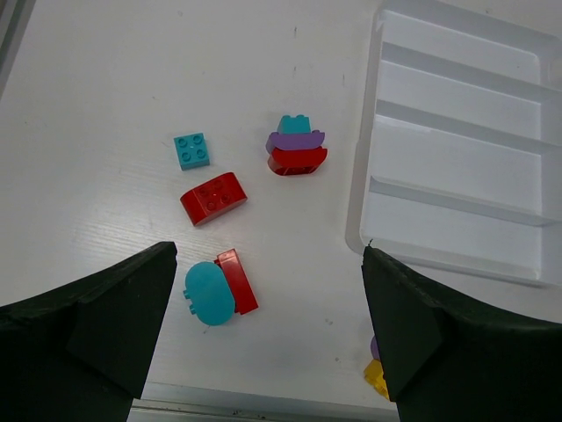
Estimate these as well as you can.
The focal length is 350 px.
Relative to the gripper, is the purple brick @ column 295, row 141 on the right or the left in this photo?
right
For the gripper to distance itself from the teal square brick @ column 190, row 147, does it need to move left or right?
right
